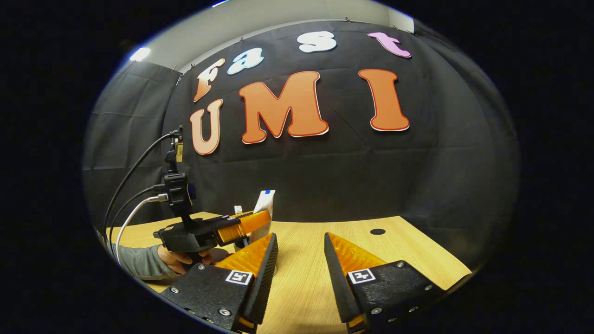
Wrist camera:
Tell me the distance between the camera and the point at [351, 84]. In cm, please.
48.7 cm
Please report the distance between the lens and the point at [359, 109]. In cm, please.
49.8 cm
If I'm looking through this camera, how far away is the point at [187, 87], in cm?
76.0 cm
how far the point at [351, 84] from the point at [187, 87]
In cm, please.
120.2 cm
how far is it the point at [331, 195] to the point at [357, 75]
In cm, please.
59.2 cm
